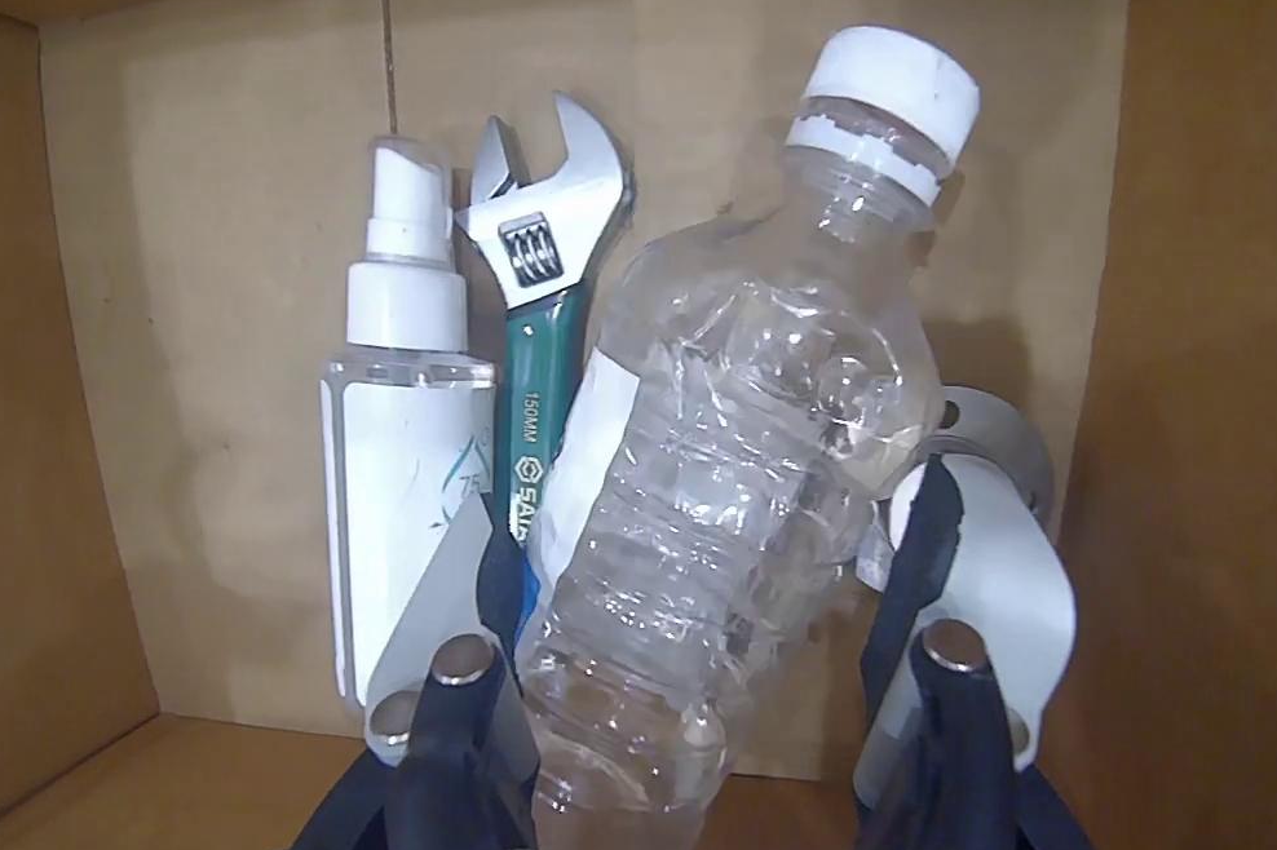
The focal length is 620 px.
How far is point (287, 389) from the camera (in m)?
0.17
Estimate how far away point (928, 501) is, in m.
0.10
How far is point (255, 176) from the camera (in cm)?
15.8
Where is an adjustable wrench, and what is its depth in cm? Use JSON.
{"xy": [539, 238], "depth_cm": 15.2}
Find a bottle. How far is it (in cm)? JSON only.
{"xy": [758, 394], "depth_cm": 9.6}
